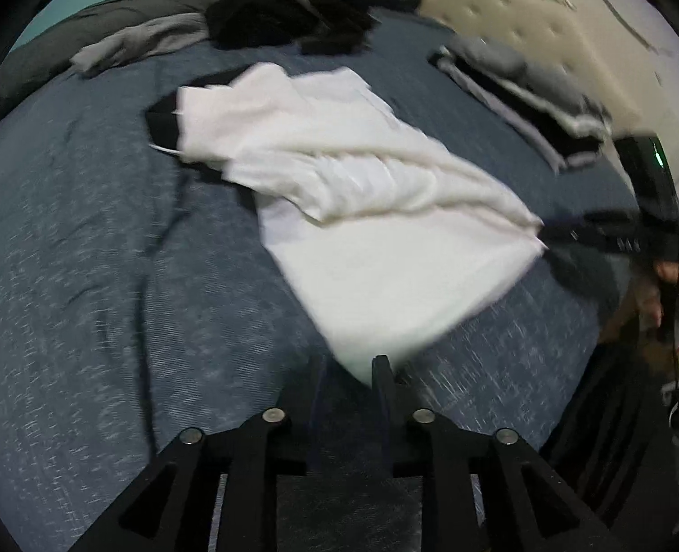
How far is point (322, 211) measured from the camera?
186mm

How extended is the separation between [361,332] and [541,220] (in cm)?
20.7

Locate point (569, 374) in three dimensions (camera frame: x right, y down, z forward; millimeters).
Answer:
(213, 89, 178)

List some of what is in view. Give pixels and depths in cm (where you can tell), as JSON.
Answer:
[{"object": "blue-grey bedspread", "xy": [99, 274]}, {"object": "beige headboard", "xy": [549, 21]}, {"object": "white garment", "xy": [369, 215], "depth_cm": 19.5}, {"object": "black garment", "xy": [161, 121], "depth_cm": 18.6}]

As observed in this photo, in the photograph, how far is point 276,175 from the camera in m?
0.181

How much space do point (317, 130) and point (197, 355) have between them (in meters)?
0.184

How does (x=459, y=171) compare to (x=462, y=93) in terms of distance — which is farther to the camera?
(x=462, y=93)

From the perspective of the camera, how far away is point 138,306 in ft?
0.512

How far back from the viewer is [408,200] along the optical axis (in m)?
0.197

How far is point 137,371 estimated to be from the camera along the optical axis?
135 millimetres

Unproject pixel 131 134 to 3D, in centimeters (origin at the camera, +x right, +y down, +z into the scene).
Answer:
(-23.3, -16.0, 21.5)

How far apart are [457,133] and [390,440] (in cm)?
37.4

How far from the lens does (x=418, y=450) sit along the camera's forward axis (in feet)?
0.213

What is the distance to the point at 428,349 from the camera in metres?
0.171

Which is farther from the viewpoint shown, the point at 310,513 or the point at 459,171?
the point at 459,171

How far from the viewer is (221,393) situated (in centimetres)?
14.2

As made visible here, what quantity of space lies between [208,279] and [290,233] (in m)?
0.066

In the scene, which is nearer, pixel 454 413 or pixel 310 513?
pixel 310 513
